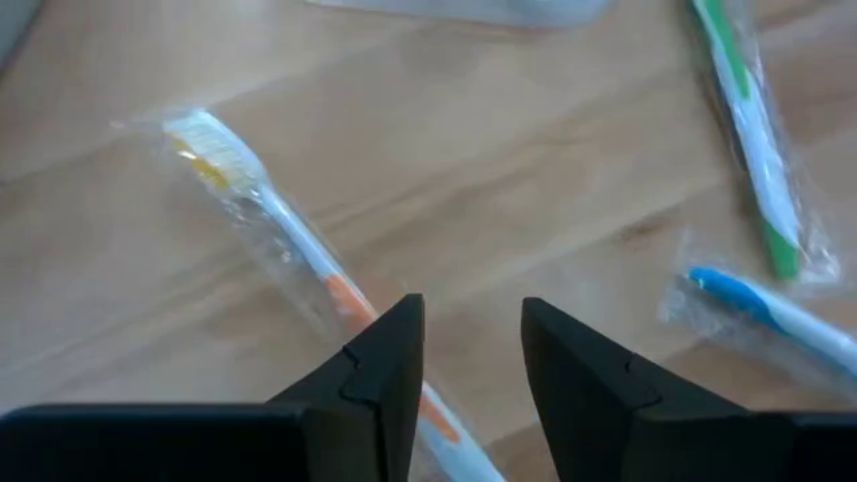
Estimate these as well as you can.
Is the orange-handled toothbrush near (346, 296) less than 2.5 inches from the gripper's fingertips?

yes

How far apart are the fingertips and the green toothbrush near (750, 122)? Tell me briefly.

4.7 inches.

